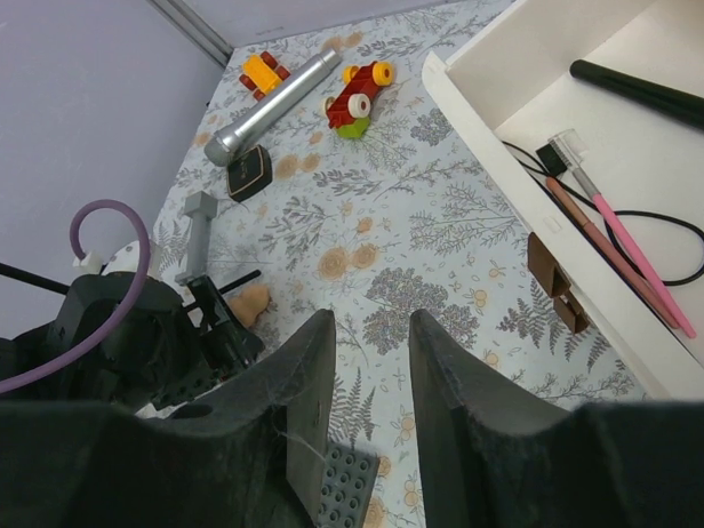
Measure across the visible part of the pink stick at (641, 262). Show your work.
Real span ≈ 8.5 cm
Edge pixels: (594, 195), (694, 337)
Span in the image = √((694 - 594)² + (337 - 195)²) = 174 px
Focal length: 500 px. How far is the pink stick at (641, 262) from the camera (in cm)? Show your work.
Distance = focal length × real span / span in the image = 500 × 8.5 / 174 = 24.4 cm
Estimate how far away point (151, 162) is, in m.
0.821
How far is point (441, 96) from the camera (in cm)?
26.5
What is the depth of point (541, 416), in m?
0.070
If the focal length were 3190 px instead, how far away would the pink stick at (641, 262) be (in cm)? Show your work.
Distance = focal length × real span / span in the image = 3190 × 8.5 / 174 = 155.8 cm
